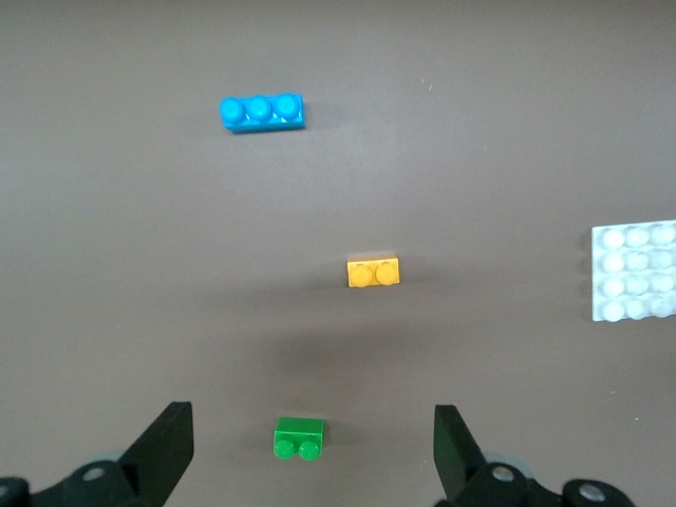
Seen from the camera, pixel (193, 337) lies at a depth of 22 inches.
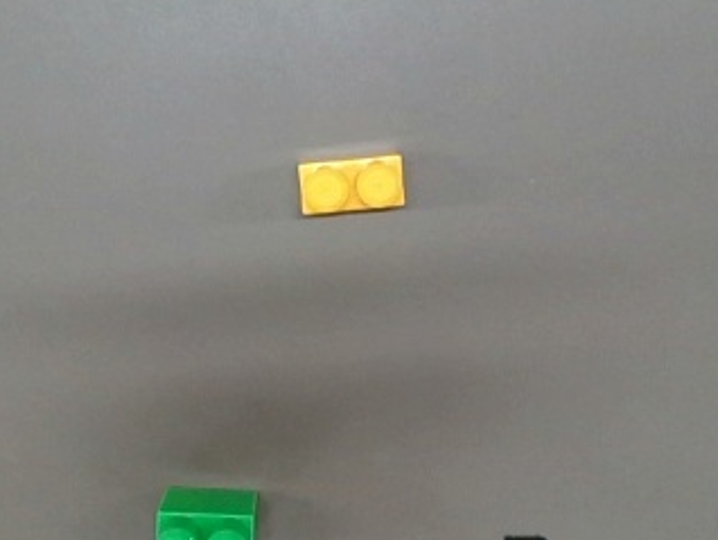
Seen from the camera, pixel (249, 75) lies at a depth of 22 inches.
